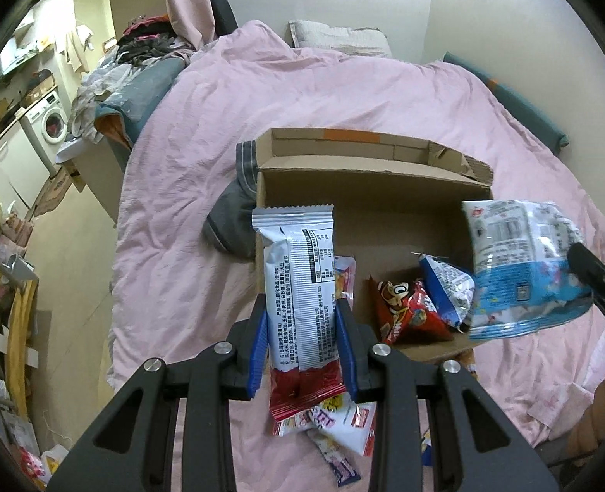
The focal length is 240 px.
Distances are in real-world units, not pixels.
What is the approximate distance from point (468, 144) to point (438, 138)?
0.11m

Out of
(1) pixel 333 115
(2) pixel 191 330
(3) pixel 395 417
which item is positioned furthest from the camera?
(1) pixel 333 115

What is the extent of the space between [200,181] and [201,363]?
1.283 ft

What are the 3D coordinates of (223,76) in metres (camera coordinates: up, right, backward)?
(0.484, -0.226, -0.529)

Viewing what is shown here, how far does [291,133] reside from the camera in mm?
350

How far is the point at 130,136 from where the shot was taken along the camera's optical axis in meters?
0.32

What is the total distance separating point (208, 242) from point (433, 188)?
30.5cm

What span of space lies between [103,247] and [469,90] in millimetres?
1860

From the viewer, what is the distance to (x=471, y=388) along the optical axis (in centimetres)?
4.9

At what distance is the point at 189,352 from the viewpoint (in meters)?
0.25

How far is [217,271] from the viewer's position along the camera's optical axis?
1.004 feet

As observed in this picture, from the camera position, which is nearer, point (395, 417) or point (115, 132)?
point (395, 417)

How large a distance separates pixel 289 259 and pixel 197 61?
692 mm

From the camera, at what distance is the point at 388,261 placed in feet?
0.97

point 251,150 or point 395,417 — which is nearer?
point 395,417

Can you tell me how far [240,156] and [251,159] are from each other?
2.1 cm

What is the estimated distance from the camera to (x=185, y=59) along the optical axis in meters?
0.52

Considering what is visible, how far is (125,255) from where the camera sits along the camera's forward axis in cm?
29.1

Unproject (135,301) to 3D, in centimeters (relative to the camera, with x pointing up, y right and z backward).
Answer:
(-7.9, -23.5, -27.0)

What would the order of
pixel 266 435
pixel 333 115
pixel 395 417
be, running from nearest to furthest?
pixel 395 417 → pixel 266 435 → pixel 333 115

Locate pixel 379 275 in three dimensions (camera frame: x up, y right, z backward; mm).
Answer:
(-38, 97, -291)

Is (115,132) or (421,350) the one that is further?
(115,132)

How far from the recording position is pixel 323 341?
0.332ft
